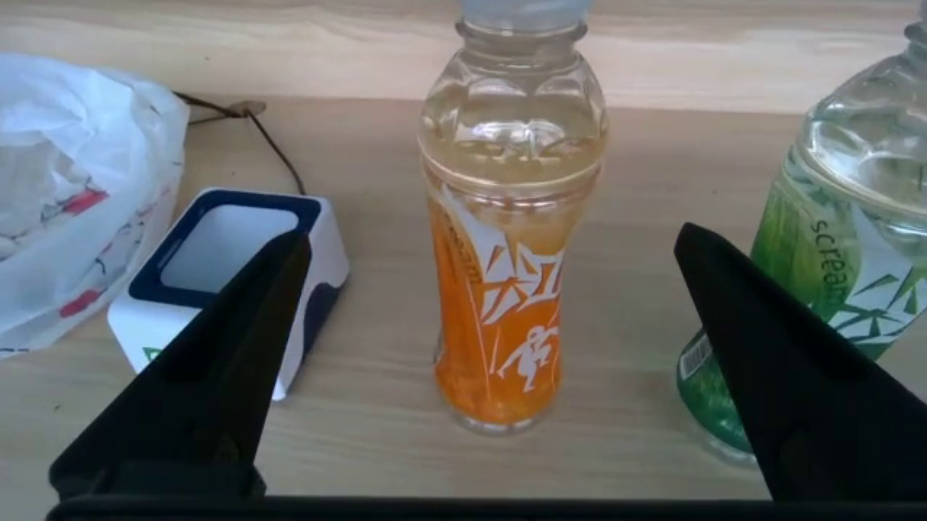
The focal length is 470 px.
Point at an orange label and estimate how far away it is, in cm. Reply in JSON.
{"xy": [497, 369], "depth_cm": 21.3}
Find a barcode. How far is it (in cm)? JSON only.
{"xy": [697, 355], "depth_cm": 24.3}
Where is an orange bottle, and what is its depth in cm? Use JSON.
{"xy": [513, 132], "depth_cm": 14.5}
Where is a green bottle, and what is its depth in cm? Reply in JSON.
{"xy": [842, 236], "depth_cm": 15.5}
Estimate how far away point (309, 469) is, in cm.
26.1
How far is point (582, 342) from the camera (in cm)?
31.7
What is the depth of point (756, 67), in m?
0.510
